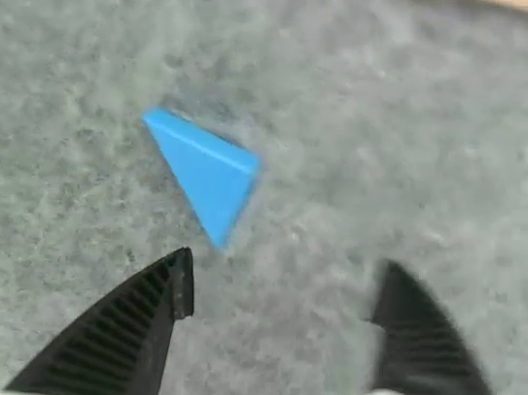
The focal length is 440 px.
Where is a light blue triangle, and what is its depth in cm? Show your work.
Pixel: (207, 173)
Opposite edges: (178, 183), (240, 147)
Size in pixels = √((240 − 178)² + (183 − 147)²) = 72 px
Real size ≈ 2.2 cm
Distance from the camera = focal length × real size / size in pixels = 440 × 2.2 / 72 = 13.4 cm
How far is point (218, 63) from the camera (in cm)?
12.3
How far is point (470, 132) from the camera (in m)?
0.131
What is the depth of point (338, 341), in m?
0.166
